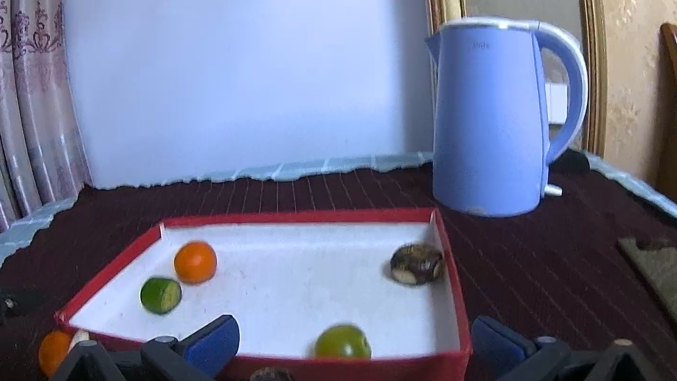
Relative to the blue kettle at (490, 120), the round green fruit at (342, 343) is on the left in the image.
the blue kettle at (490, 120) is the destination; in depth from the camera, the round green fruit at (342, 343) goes farther
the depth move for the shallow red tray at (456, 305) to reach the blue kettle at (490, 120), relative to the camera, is farther
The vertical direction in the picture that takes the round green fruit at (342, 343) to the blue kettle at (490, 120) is up.
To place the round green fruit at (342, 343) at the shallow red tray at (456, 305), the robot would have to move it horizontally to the right in the image.
